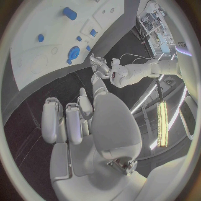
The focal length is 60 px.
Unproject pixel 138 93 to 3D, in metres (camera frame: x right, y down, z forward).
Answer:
(0.929, -0.133, 1.108)

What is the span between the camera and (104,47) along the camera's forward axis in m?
0.430

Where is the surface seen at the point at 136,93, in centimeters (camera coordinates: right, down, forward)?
(84.6, -12.2, 109.9)

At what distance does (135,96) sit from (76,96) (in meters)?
1.228

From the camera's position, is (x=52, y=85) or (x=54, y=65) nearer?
(x=54, y=65)

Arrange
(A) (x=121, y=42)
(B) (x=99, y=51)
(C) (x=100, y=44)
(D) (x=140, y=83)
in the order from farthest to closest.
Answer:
1. (D) (x=140, y=83)
2. (A) (x=121, y=42)
3. (B) (x=99, y=51)
4. (C) (x=100, y=44)

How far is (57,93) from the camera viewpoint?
62.3 cm

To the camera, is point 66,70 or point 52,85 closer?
point 66,70

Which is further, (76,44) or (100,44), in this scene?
(100,44)

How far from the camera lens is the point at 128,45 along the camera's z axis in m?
0.549

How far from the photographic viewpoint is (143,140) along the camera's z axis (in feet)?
6.511

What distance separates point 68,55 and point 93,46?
186 mm

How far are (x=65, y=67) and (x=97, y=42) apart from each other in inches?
9.23

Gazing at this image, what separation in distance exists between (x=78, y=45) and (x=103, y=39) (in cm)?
21.5

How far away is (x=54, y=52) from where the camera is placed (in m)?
0.129

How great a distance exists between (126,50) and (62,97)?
3.349 ft

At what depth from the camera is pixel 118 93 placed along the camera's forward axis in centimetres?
105.1

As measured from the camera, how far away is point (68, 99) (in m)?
0.749

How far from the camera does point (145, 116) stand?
199.1 centimetres

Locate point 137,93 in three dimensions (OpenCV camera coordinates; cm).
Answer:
(88.8, -12.4, 110.6)

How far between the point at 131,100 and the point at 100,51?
106.8 cm

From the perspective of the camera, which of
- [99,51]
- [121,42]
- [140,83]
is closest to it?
[99,51]

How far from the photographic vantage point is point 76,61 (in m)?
0.296
